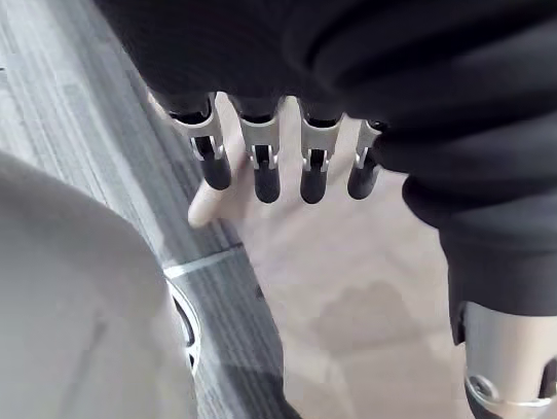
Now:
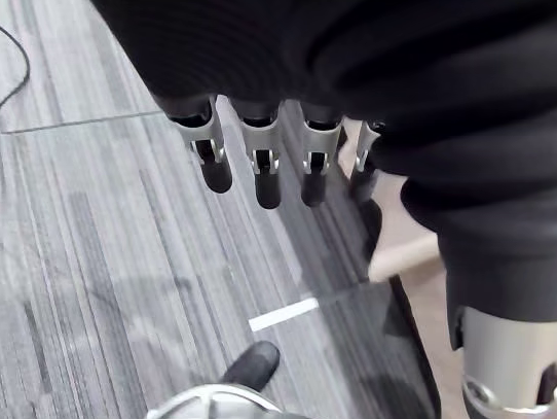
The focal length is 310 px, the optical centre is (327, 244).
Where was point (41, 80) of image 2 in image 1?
out of view
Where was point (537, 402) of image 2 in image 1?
on the gripper
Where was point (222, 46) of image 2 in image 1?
on the gripper
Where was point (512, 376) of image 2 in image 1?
on the gripper
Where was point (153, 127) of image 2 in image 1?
out of view
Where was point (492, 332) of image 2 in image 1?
on the gripper
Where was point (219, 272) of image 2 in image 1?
hidden
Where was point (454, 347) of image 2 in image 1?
on the gripper
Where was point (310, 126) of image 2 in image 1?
on the gripper
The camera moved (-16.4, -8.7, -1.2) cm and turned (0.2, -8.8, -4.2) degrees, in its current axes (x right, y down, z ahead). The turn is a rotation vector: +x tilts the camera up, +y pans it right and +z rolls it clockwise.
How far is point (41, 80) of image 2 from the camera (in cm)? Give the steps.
Same point in image 1: out of view, so can't triangulate
Estimated depth ≈ 60.9 cm
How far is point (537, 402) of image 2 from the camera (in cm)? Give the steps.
Same point in image 1: it moves with the camera, so can't triangulate
Estimated depth ≈ 7.1 cm
